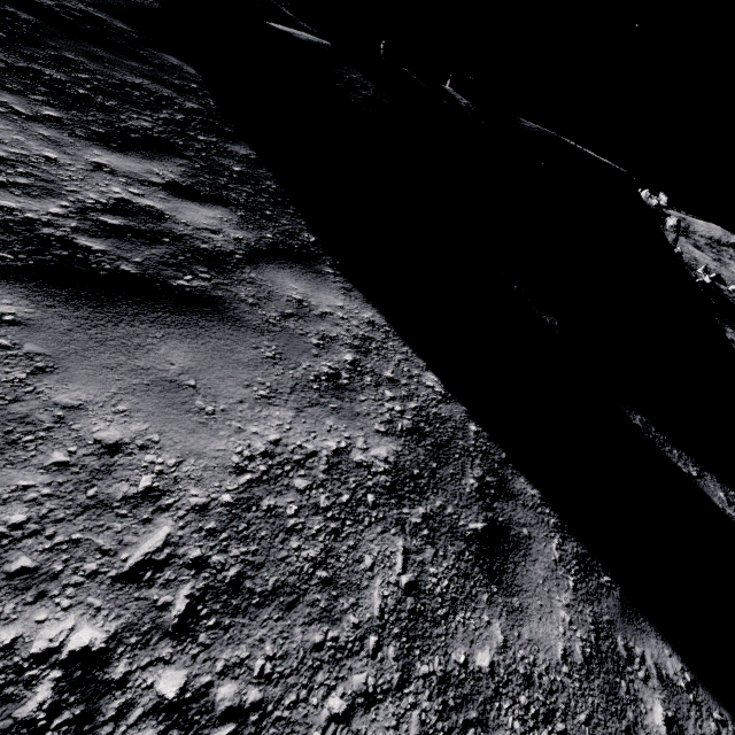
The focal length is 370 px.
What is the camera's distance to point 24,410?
154 cm

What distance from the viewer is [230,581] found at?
143cm

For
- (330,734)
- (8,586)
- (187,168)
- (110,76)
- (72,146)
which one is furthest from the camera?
(110,76)

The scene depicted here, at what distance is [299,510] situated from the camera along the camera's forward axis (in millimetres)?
1764

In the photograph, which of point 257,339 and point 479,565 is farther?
point 257,339

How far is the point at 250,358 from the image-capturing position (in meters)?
2.37

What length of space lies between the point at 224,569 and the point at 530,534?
1.86 meters

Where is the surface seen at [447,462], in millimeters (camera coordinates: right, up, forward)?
(540, -641, 2484)

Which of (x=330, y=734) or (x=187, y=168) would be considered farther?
(x=187, y=168)

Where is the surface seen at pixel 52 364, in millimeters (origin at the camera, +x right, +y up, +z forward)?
(-1495, 14, 1743)

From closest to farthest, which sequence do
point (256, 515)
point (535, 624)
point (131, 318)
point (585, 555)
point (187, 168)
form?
point (256, 515)
point (535, 624)
point (131, 318)
point (585, 555)
point (187, 168)

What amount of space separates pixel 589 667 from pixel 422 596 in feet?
3.23

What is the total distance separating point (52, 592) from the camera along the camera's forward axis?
119 centimetres

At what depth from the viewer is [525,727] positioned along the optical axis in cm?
153

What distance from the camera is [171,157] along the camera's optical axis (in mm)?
4094

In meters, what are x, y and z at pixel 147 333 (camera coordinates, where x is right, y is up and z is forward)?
(-1.28, 0.20, 2.14)

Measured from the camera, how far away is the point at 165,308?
7.75 ft

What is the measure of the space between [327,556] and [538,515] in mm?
1600

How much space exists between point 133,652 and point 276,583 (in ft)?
1.62

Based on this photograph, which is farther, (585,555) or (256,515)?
(585,555)

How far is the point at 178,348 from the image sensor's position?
216 centimetres

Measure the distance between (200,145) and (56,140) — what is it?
5.22ft

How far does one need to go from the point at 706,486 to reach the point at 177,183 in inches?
264
